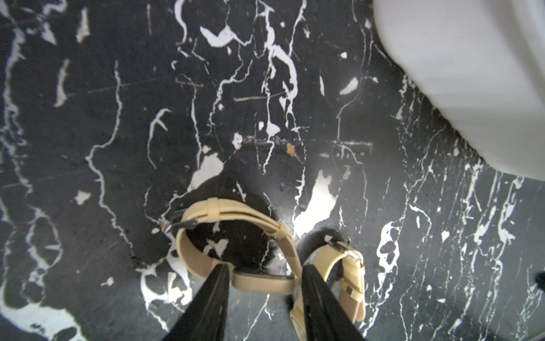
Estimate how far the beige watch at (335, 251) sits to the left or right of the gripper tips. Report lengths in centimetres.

4.5 centimetres to the right

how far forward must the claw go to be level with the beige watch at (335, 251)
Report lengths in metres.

Roughly 0.024 metres

